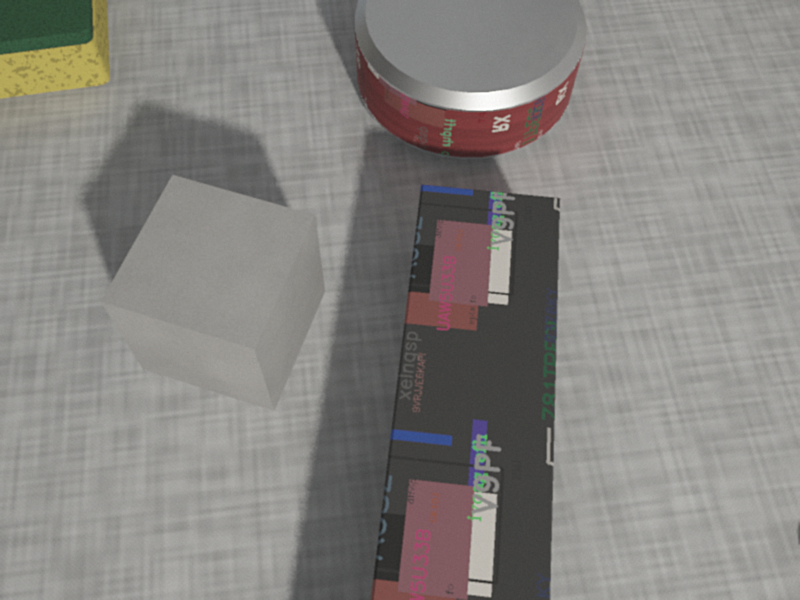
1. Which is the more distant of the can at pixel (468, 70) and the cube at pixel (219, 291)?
The can
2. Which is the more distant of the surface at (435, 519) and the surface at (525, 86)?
The surface at (525, 86)
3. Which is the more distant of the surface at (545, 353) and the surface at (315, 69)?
The surface at (315, 69)
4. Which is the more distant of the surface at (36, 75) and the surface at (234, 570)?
The surface at (36, 75)
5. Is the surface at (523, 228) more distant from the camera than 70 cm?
No
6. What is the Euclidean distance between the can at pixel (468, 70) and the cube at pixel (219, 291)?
12 cm
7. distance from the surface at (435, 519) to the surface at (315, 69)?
20 cm
